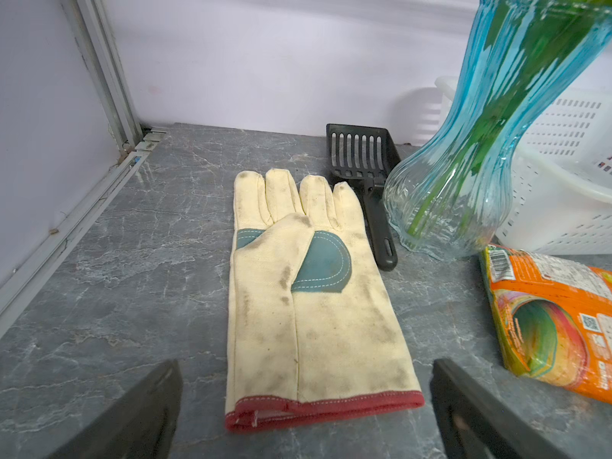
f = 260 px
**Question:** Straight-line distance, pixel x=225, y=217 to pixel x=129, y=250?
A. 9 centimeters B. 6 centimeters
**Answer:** A. 9 centimeters

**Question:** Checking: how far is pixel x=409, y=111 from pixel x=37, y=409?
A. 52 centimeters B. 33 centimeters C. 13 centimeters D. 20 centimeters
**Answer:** A. 52 centimeters

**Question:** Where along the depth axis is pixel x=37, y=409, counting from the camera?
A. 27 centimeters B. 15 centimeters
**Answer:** B. 15 centimeters

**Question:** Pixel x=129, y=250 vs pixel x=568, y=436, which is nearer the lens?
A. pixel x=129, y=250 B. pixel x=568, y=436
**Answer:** B. pixel x=568, y=436

